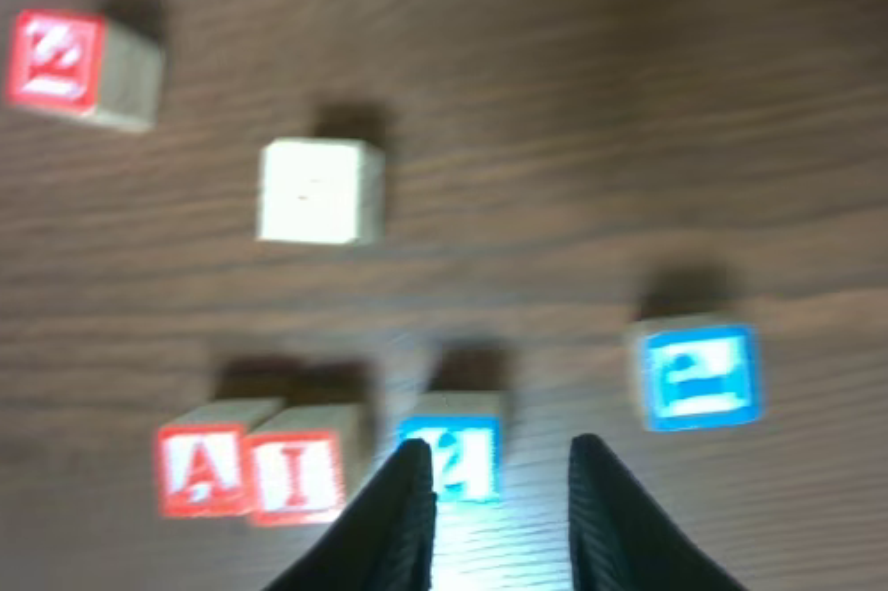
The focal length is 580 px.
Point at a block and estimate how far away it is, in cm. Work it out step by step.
Position in the image: (86, 66)
Endpoints: (75, 119), (96, 16)
Apparent size = sqrt((96 - 75)**2 + (119 - 16)**2) = 105 px
True size ~ 3.4 cm
Depth = focal length * true size / apparent size = 580 * 3.4 / 105 = 18.8 cm
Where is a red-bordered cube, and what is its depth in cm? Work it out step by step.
Position in the image: (308, 460)
Endpoints: (251, 470), (366, 459)
Apparent size = sqrt((366 - 251)**2 + (470 - 459)**2) = 116 px
True size ~ 3.9 cm
Depth = focal length * true size / apparent size = 580 * 3.9 / 116 = 19.5 cm
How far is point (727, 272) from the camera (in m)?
0.201
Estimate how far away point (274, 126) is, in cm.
21.1
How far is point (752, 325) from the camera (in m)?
0.201
